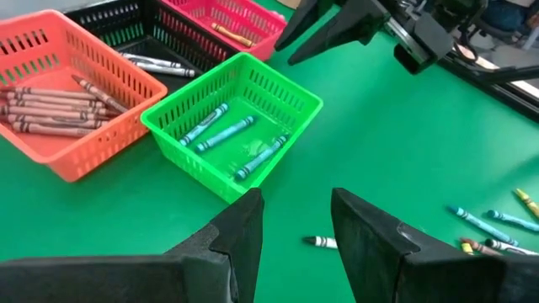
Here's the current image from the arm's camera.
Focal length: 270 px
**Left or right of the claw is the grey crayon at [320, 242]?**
Right.

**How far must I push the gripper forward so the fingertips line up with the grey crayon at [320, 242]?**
12.1 centimeters.

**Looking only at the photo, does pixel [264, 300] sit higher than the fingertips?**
No.

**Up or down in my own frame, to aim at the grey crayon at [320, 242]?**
Down.

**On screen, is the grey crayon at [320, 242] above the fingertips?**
No.

